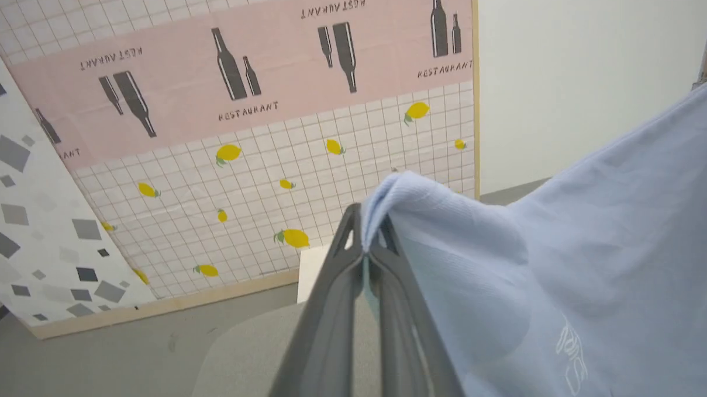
The spot at pixel (268, 141) vs the spot at pixel (609, 246), which is nearer the lens?
(A) the spot at pixel (609, 246)
(B) the spot at pixel (268, 141)
(A)
depth from camera for the spot at pixel (203, 288)
(A) 1041 mm
(B) 1639 mm
(A)
Does the spot at pixel (397, 152) or the spot at pixel (532, 163) sit farther from the camera?
(A) the spot at pixel (397, 152)
(B) the spot at pixel (532, 163)
(B)
